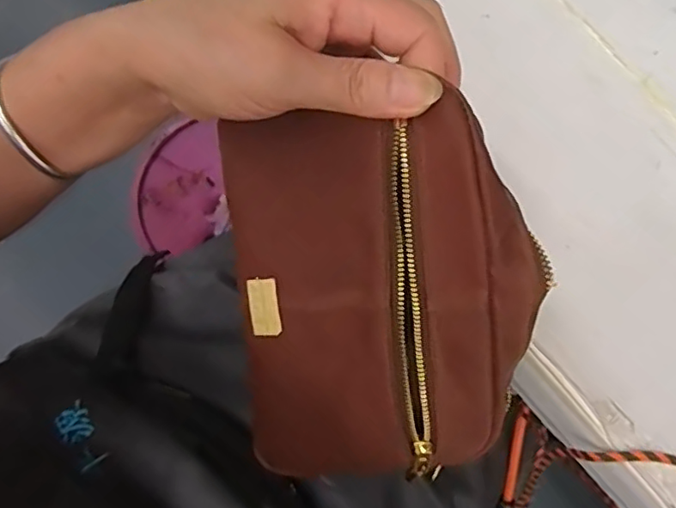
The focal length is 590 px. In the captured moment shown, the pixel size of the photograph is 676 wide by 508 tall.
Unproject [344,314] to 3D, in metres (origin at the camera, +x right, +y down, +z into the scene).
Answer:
(0.003, 0.026, 0.252)

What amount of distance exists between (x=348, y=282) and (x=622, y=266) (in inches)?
6.70

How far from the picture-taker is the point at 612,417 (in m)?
0.309

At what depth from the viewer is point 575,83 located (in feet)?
1.111

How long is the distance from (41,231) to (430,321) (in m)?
0.733

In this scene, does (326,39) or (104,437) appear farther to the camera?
(104,437)

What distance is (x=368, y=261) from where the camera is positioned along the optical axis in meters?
0.246

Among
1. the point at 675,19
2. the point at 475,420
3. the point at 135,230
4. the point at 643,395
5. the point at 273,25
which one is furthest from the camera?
the point at 135,230

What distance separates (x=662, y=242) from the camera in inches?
12.79

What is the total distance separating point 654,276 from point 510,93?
5.09 inches

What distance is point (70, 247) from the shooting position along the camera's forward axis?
84.3 cm

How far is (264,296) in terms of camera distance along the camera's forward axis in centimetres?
26.4

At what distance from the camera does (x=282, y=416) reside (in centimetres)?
28.3

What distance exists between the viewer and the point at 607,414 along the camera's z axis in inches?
12.18

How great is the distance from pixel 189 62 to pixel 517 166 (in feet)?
0.647

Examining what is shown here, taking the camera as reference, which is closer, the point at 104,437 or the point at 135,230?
the point at 104,437

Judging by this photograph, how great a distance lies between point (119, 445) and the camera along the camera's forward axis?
292mm

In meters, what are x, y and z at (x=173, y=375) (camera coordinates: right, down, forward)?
(-0.126, 0.093, 0.457)

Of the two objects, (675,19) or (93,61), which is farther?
(675,19)

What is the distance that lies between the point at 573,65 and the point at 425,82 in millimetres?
168

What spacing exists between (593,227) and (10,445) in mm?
303

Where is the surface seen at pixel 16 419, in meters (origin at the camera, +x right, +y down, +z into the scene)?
(-0.133, 0.068, 0.249)

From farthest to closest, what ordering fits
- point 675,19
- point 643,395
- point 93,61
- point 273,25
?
point 675,19 → point 643,395 → point 93,61 → point 273,25
